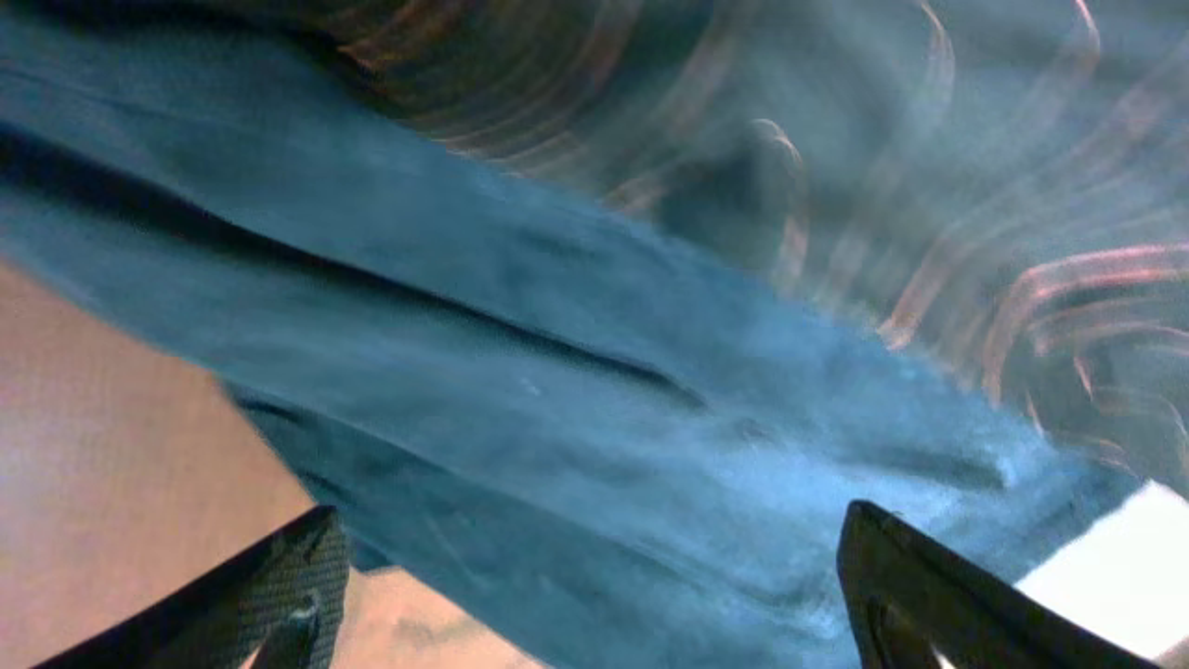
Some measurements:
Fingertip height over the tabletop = 93 mm
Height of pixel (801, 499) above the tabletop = 18 mm
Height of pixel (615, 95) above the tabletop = 30 mm
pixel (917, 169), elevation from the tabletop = 31 mm
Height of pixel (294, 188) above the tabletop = 31 mm
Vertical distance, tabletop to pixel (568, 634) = 22 mm
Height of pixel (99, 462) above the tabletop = 0 mm
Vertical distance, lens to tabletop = 163 mm
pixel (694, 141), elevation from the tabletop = 30 mm
